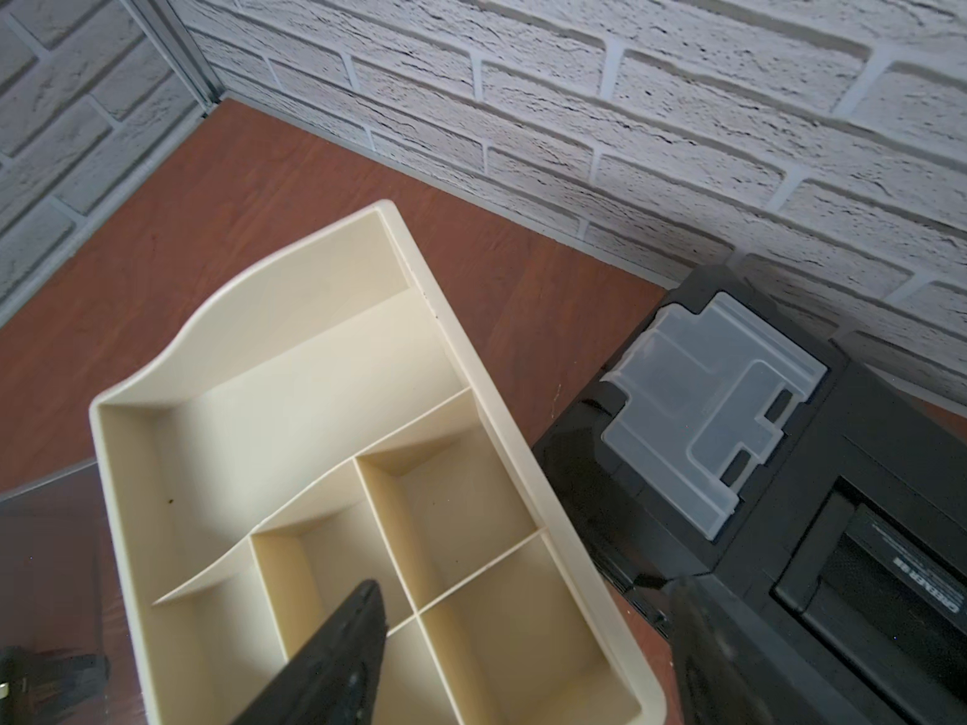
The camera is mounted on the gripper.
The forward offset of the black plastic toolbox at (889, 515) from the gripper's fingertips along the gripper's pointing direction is 10.9 cm.
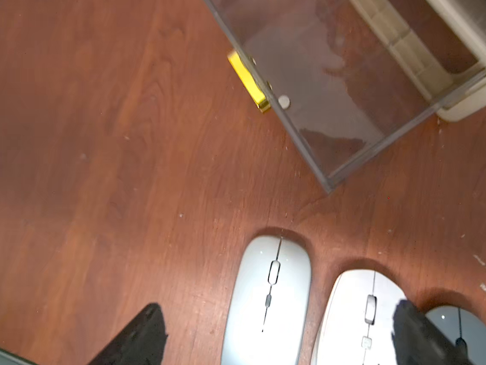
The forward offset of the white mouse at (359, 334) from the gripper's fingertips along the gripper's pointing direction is 6.8 cm.
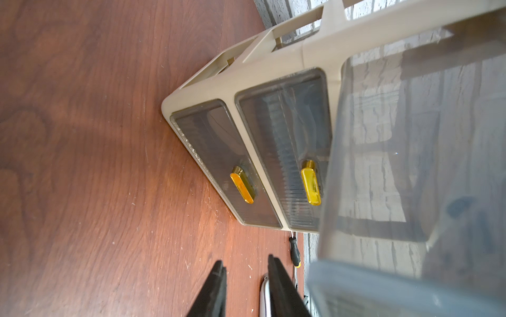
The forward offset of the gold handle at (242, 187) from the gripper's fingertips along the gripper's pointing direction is 10.1 cm.
